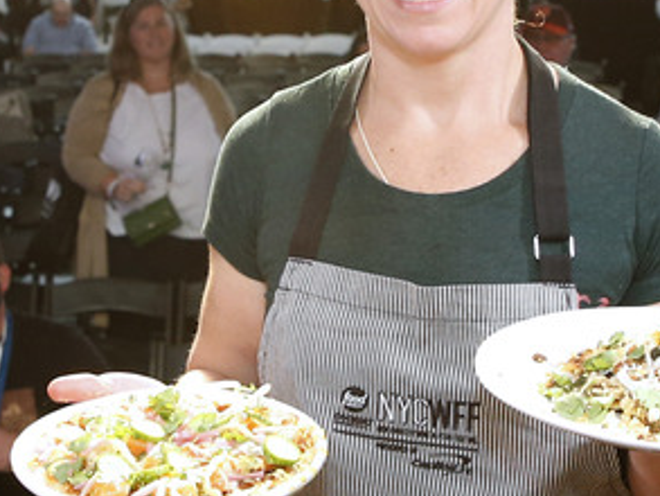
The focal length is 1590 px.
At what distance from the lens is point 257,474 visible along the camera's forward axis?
1422 millimetres

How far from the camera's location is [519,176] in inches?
57.7

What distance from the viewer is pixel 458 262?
1462mm

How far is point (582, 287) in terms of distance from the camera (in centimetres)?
146

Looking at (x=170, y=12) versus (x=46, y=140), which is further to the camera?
(x=46, y=140)

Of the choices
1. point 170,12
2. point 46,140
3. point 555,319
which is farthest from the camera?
point 46,140

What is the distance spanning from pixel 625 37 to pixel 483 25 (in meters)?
11.4

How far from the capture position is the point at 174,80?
17.7ft

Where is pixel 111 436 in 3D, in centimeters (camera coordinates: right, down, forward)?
(-20, 17, 152)

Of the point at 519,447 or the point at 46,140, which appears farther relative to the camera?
the point at 46,140

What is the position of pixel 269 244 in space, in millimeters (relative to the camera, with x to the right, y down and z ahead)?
(-57, -4, 1540)

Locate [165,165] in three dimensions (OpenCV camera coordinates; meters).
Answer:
(-0.54, -0.27, 5.33)

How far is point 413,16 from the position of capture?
4.65 ft

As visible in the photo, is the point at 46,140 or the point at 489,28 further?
the point at 46,140

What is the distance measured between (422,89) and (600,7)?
11.4 meters

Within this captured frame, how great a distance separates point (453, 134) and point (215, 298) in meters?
0.30

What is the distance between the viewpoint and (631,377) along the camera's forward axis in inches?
55.0

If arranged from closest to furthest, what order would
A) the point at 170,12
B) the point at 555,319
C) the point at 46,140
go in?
1. the point at 555,319
2. the point at 170,12
3. the point at 46,140

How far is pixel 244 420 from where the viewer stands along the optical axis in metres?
1.49

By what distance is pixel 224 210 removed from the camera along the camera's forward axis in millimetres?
1576

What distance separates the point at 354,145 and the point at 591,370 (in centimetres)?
32

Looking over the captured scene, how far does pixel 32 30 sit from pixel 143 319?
222 inches

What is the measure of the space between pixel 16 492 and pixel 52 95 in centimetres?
525
